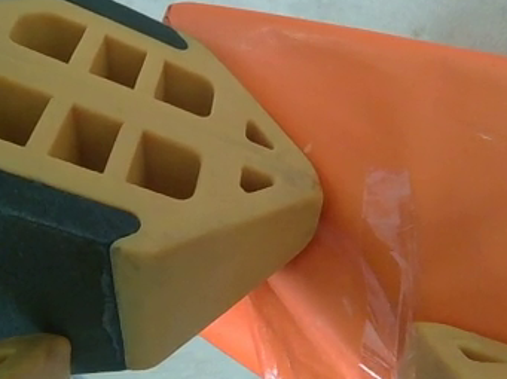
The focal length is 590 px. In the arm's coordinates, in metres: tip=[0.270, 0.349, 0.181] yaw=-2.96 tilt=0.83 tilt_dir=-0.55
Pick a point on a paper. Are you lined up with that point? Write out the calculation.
Paper: pixel (500, 147)
Going straight down, the gripper lands at: (293, 332)
Gap right in the picture ≈ 0.037 m
Gap up in the picture ≈ 0.033 m
Picture right, in the arm's axes = (cos(yaw), sin(yaw)) = (cos(-2.96), sin(-2.96)) = (-0.984, -0.181)
Picture up, in the arm's axes = (-sin(yaw), cos(yaw)) = (0.181, -0.984)
Move = gap right × picture right + gap up × picture up = 0.037 × (-0.984, -0.181) + 0.033 × (0.181, -0.984) = (-0.030, -0.039) m
New position = tip + move = (0.270, 0.349) + (-0.030, -0.039) = (0.240, 0.310) m
Length of the move = √((-0.030)² + (-0.039)²) = 0.049 m
Lined up (within 0.02 m)? 0.049 ≥ 0.02, so no
